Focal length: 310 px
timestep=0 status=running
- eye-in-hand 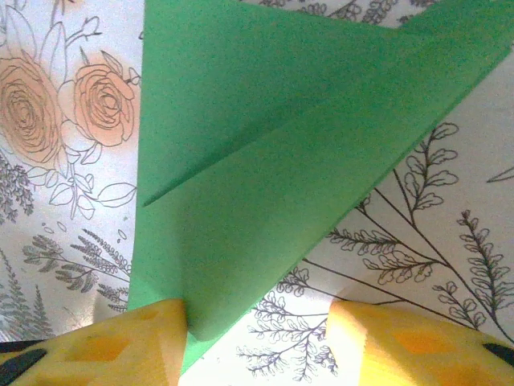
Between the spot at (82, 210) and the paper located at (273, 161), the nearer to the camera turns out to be the paper located at (273, 161).
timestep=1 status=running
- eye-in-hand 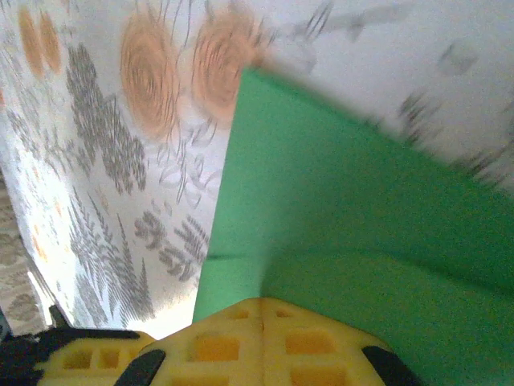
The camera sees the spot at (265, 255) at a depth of 3 inches.
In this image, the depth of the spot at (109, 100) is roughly 5 inches.
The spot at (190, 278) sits 5 inches from the camera.
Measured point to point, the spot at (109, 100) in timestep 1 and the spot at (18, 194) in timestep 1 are 15 inches apart.
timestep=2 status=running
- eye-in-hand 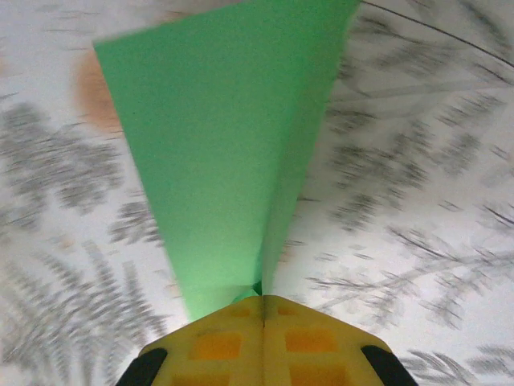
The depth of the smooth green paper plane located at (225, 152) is 5 inches.
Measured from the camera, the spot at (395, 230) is 5 inches away.
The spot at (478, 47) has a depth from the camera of 4 inches.
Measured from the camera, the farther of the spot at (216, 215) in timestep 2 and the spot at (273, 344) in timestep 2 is the spot at (216, 215) in timestep 2.
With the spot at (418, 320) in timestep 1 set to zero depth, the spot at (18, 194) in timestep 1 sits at 14 inches.
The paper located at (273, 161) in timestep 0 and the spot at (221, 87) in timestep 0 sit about 1 inch from each other.
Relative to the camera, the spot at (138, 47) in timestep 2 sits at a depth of 5 inches.
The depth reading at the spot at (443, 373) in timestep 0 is 2 inches.
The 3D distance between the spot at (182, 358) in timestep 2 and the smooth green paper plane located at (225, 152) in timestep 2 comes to 4 inches.
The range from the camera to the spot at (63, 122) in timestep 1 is 7 inches.
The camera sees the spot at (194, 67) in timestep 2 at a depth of 5 inches.
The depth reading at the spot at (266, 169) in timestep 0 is 3 inches.
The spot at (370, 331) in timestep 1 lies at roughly 3 inches from the camera.
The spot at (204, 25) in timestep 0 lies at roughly 3 inches from the camera.
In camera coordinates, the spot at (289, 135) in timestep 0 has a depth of 3 inches.
